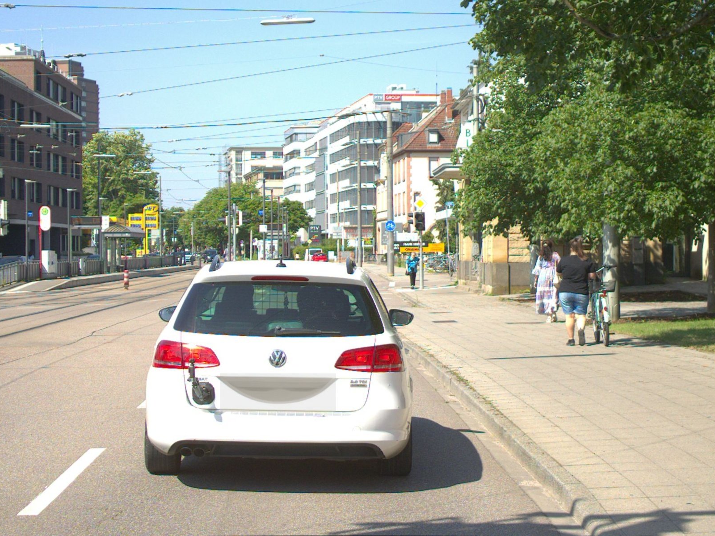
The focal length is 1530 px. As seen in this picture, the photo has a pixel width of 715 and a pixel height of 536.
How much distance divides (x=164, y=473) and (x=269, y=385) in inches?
43.7

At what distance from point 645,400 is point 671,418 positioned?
1382 millimetres

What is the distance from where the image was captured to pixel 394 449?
907 cm

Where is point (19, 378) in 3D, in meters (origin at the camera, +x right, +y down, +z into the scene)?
(-3.99, 1.30, 18.03)

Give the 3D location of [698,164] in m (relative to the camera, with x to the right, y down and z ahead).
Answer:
(6.56, -1.99, 29.55)

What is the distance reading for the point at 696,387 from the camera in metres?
14.6

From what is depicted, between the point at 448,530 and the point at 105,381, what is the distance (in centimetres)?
994

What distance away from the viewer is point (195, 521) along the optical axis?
836 cm

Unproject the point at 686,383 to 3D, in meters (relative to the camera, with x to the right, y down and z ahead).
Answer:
(3.25, 1.13, 15.20)

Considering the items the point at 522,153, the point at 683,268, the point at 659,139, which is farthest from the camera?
the point at 683,268

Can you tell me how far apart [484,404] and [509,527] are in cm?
622

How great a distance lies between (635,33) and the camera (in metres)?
22.6

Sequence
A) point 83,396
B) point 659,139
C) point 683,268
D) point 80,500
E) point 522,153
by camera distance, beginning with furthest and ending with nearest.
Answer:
point 683,268 → point 522,153 → point 659,139 → point 83,396 → point 80,500

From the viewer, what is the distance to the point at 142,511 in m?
8.81

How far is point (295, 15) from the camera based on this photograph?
48808 mm

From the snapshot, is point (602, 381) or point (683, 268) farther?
point (683, 268)

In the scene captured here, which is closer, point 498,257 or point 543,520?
point 543,520

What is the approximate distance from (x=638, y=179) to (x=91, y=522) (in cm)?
2280

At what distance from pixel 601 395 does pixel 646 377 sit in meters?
1.84

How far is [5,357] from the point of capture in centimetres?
2205

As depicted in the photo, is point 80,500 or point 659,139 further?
point 659,139

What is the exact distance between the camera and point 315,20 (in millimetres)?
48803

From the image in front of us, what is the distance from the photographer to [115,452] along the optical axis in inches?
442
